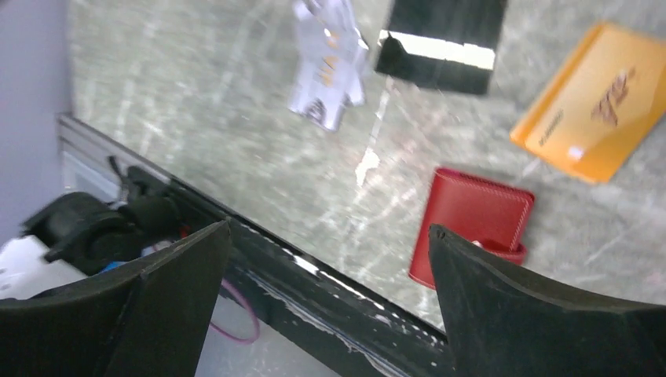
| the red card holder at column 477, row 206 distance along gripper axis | 7.5 centimeters |
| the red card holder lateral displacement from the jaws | right 11.2 centimeters |
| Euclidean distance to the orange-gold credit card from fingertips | 20.0 centimeters |
